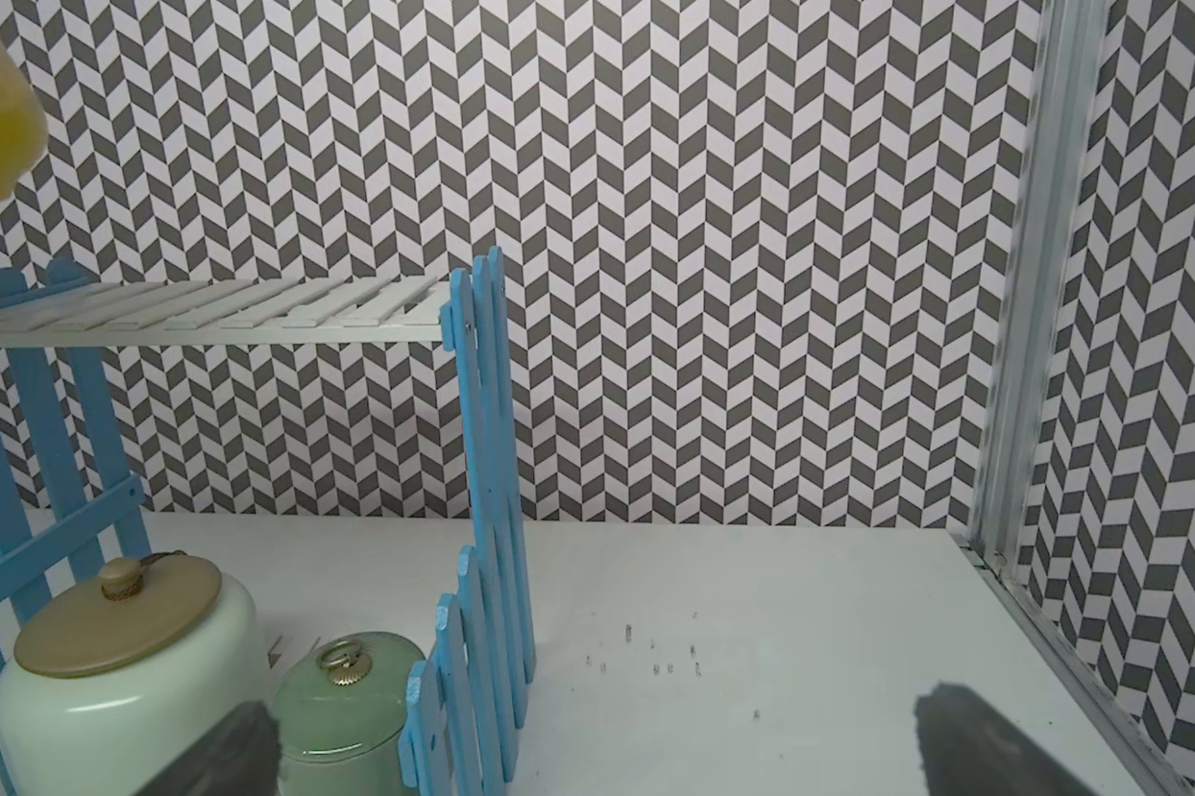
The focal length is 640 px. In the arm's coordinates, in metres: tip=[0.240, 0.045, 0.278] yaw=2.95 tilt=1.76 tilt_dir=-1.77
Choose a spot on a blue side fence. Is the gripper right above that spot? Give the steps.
Blue side fence: pixel (457, 747)
Spot straight below the gripper: below the picture
Error right in the picture ≈ -0.050 m
Error up in the picture ≈ 0.160 m
Picture right, in the arm's axes = (cos(yaw), sin(yaw)) = (cos(2.95), sin(2.95)) = (-0.982, 0.190)
Picture up, in the arm's axes = (-sin(yaw), cos(yaw)) = (-0.190, -0.982)
Move = error right * picture right + error up * picture up = -0.050 * (-0.982, 0.190) + 0.160 * (-0.190, -0.982) = (0.019, -0.167) m
Goal = tip + move = (0.240, 0.045) + (0.019, -0.167) = (0.259, -0.122) m
Length of the move = sqrt(0.019^2 + (-0.167)^2) = 0.168 m
Lined up (within 0.02 m)? 0.168 >= 0.02, so no
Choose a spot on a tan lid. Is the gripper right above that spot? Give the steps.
Tan lid: pixel (118, 615)
Spot straight below the gripper: below the picture
Error right in the picture ≈ -0.248 m
Error up in the picture ≈ 0.230 m
Picture right, in the arm's axes = (cos(yaw), sin(yaw)) = (cos(2.95), sin(2.95)) = (-0.982, 0.190)
Picture up, in the arm's axes = (-sin(yaw), cos(yaw)) = (-0.190, -0.982)
Move = error right * picture right + error up * picture up = -0.248 * (-0.982, 0.190) + 0.230 * (-0.190, -0.982) = (0.200, -0.273) m
Goal = tip + move = (0.240, 0.045) + (0.200, -0.273) = (0.440, -0.228) m
Length of the move = sqrt(0.200^2 + (-0.273)^2) = 0.338 m
Lined up (within 0.02 m)? 0.338 >= 0.02, so no
